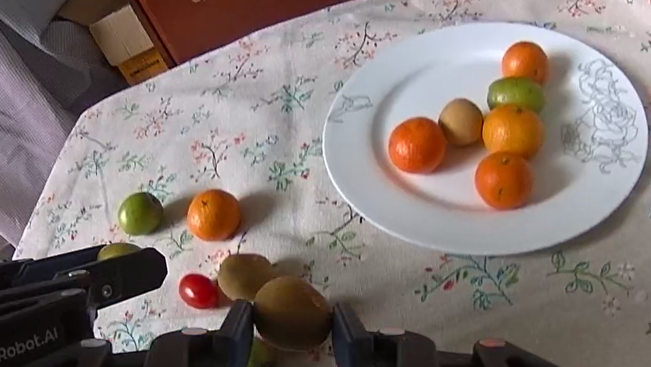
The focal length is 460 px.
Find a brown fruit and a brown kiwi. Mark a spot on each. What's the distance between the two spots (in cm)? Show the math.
Brown fruit: at (243, 275), depth: about 23.7 cm
Brown kiwi: at (294, 313), depth: about 13.6 cm
Gap across the image: about 2.5 cm
Depth gap = 23.7 - 13.6 = 10.1 cm
Total distance = sqrt(gap across the image^2 + depth gap^2) = sqrt(2.5^2 + 10.1^2) = 10.4 cm
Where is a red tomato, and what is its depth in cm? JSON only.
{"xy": [198, 290], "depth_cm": 25.1}
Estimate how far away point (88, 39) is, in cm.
58.5
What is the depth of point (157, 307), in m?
0.27
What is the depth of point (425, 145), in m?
0.24
